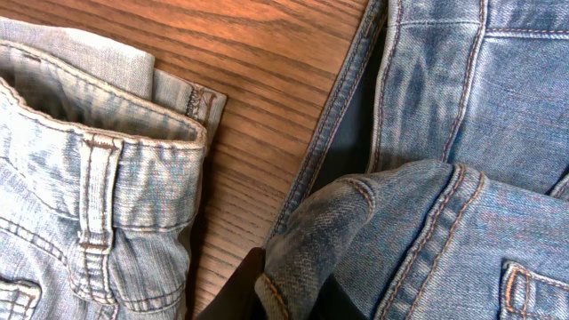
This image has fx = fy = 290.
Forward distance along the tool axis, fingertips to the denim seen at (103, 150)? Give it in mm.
approximately 23 mm
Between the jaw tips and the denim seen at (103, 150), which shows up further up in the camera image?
the denim seen at (103, 150)
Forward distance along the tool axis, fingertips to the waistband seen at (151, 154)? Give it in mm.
approximately 29 mm
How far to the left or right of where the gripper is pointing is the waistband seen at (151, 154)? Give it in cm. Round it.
5 cm to the left
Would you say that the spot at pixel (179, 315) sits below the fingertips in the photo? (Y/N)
Y
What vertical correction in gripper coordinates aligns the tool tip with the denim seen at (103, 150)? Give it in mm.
30 mm up
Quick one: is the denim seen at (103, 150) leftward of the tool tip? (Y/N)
Y
